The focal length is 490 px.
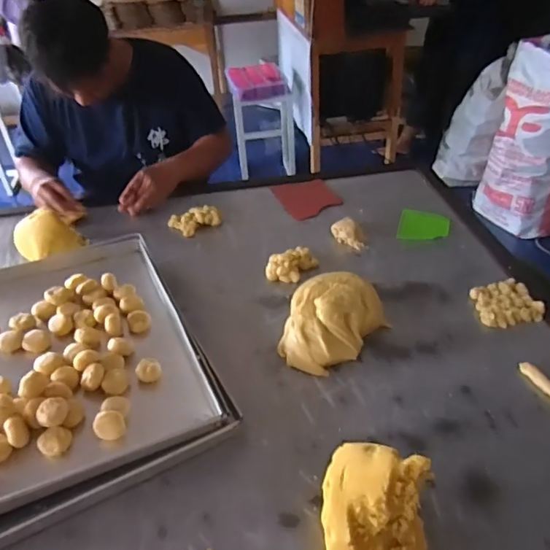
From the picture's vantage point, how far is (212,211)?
1185 millimetres

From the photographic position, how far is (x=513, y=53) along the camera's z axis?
2.11m

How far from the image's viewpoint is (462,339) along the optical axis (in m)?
0.83

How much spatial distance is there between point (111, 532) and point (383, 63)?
2321 millimetres

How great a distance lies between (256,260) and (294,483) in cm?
52.1

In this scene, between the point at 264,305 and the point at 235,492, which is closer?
the point at 235,492

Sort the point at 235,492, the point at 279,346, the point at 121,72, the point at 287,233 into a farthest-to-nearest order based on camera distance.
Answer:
the point at 121,72
the point at 287,233
the point at 279,346
the point at 235,492

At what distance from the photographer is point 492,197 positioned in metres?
2.40

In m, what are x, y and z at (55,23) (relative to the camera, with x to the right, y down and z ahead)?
(-0.447, -0.512, 1.009)

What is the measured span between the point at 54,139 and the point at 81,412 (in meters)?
0.98

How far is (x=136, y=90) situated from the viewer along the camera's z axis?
1312 millimetres

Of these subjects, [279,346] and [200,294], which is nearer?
[279,346]

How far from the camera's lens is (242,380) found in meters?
0.80

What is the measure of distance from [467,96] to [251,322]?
2.03 meters

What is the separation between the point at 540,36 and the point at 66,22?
1.99 meters

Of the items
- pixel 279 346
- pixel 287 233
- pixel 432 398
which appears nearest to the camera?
pixel 432 398

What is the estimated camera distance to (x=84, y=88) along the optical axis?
116.0 cm

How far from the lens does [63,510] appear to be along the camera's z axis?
0.63 metres

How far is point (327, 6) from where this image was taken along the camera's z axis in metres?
2.11

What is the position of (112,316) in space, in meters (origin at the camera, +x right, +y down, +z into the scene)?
(-0.270, 0.069, 0.824)

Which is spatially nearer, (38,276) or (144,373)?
(144,373)

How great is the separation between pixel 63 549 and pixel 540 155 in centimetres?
215.8

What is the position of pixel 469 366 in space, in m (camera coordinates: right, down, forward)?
(0.309, 0.145, 0.786)
